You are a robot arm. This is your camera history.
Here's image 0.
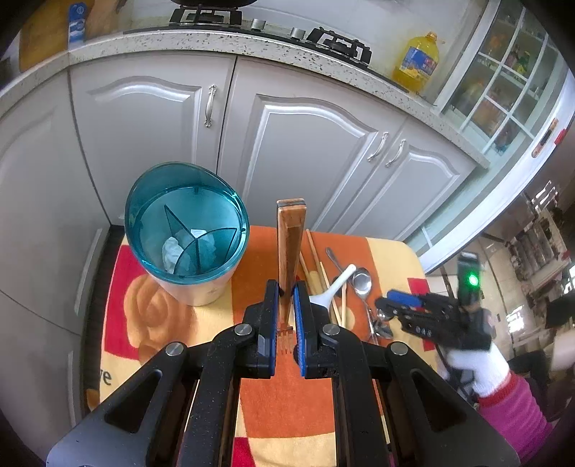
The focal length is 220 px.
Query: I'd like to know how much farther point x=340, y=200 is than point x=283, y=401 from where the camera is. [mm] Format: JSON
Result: {"answer_mm": 509}
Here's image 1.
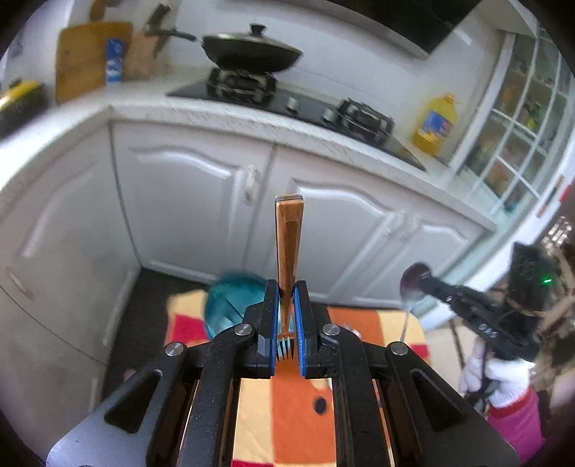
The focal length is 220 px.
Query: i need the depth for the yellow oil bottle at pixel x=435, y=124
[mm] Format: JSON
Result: {"answer_mm": 752}
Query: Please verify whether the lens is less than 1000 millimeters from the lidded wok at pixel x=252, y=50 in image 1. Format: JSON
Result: {"answer": true}
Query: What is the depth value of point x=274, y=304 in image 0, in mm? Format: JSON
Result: {"answer_mm": 97}
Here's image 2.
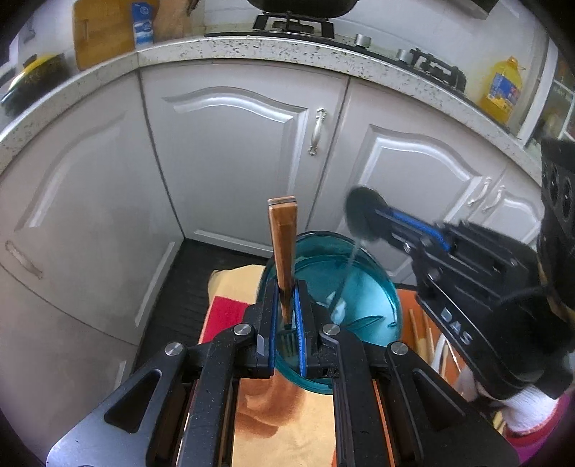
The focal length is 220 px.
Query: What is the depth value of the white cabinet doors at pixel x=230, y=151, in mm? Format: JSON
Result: {"answer_mm": 480}
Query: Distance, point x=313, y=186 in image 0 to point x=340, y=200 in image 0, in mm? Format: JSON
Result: {"answer_mm": 123}
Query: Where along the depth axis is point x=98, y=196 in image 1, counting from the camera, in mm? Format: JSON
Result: {"answer_mm": 443}
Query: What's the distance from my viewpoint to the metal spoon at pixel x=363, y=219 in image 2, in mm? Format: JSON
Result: {"answer_mm": 153}
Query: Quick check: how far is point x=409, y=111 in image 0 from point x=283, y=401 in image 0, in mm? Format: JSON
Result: {"answer_mm": 639}
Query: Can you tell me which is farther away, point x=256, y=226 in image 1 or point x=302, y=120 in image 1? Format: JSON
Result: {"answer": "point x=256, y=226 in image 1"}
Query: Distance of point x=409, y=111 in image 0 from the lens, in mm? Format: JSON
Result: {"answer_mm": 426}
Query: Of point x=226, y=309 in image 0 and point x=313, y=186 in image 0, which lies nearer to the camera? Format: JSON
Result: {"answer": "point x=226, y=309 in image 0"}
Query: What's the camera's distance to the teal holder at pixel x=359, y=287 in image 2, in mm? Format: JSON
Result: {"answer_mm": 192}
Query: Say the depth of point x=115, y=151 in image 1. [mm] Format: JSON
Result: {"answer_mm": 450}
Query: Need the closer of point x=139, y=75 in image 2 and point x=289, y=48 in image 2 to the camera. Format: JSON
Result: {"answer": "point x=289, y=48 in image 2"}
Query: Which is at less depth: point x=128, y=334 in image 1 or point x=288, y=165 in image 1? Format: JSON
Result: {"answer": "point x=288, y=165 in image 1"}
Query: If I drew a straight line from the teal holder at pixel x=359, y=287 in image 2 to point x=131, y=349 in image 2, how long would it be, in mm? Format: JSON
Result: {"answer_mm": 730}
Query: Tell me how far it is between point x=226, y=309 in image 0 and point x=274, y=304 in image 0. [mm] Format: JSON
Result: {"answer_mm": 204}
